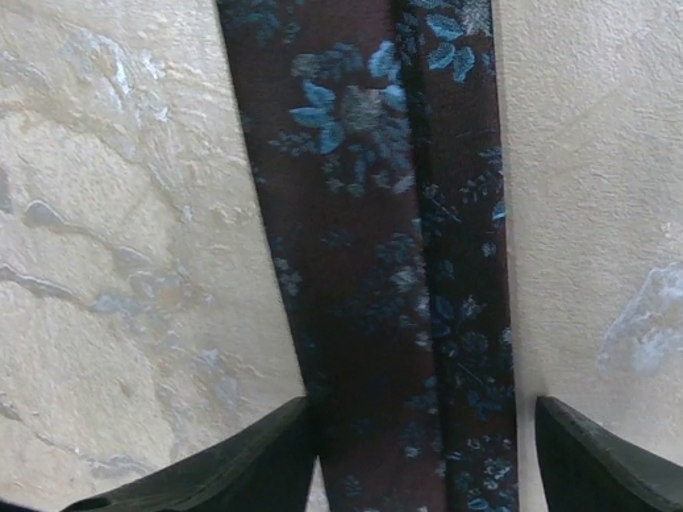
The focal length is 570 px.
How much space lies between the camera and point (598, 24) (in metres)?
0.11

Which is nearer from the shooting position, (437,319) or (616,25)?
(616,25)

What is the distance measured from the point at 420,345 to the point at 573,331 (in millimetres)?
40

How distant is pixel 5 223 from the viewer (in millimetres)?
148

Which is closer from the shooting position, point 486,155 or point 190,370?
point 486,155

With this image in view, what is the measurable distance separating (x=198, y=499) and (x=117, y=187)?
0.08 m

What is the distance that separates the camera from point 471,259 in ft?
0.40

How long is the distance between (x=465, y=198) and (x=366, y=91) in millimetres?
29

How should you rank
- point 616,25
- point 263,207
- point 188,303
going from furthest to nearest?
point 188,303, point 263,207, point 616,25

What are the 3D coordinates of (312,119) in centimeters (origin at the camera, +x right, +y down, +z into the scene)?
(-0.5, -2.7, 11.4)

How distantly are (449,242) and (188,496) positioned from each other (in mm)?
69

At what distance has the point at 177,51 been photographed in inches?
4.87

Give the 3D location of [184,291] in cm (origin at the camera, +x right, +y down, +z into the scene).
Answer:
(-3.8, 0.9, 14.8)

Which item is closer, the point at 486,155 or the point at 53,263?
the point at 486,155

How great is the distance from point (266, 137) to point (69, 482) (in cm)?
13.0

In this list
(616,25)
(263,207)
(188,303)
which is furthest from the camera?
(188,303)

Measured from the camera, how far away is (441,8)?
0.342ft

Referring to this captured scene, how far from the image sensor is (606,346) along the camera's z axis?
0.14 metres

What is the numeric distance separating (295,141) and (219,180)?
0.085 feet

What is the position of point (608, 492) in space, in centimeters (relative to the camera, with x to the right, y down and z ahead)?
(3.7, 3.3, 7.4)

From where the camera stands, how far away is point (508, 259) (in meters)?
0.13

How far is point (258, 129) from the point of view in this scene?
118 millimetres

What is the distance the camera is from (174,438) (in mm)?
169
